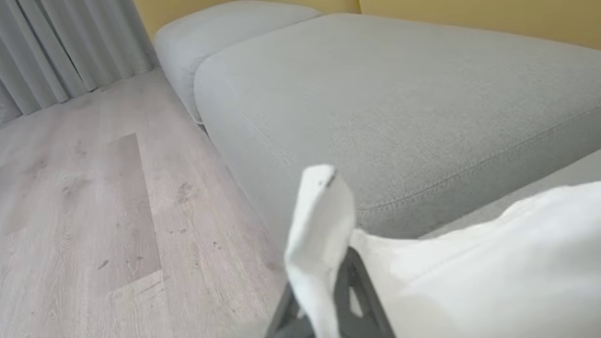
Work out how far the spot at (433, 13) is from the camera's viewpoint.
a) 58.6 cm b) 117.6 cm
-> b
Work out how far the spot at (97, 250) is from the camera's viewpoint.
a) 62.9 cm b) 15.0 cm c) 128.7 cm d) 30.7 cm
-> c
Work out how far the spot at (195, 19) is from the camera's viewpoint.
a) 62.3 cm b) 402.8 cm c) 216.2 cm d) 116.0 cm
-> c
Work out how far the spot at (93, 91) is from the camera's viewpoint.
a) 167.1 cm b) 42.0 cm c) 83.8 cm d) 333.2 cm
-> d
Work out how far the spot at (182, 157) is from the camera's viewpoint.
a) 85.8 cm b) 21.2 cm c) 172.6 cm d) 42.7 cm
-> c
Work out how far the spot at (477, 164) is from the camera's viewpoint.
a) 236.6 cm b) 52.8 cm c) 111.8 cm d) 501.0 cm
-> b
